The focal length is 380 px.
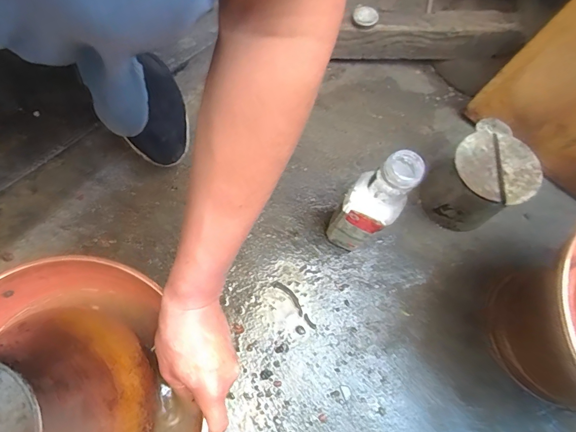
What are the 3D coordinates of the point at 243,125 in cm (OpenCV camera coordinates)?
(-3.0, -5.8, 24.6)

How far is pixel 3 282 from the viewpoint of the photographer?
346mm

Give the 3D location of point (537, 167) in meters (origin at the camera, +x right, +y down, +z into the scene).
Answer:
(0.317, -0.062, 0.557)

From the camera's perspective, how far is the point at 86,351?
284mm

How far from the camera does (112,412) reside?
0.278m

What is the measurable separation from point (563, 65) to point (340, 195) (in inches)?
16.71

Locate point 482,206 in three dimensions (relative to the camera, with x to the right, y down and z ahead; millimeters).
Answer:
(246, -12, 544)

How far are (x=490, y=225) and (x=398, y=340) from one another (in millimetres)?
233

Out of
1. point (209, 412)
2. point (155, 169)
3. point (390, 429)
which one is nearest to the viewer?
point (209, 412)

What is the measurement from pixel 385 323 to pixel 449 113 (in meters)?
0.368

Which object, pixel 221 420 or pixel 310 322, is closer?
pixel 221 420

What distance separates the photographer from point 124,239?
53.5 cm

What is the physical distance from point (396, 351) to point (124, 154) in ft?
1.590

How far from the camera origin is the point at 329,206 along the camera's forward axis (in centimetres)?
60.2

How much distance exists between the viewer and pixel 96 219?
0.532m

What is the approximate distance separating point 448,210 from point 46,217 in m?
0.576

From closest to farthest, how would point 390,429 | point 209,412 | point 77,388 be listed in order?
point 77,388
point 209,412
point 390,429

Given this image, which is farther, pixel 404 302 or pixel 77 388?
pixel 404 302

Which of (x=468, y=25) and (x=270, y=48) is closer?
(x=270, y=48)

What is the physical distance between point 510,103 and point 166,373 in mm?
597

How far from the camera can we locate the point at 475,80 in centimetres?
72.4

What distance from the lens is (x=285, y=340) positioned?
528mm

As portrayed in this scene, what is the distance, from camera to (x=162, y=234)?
1.793 ft
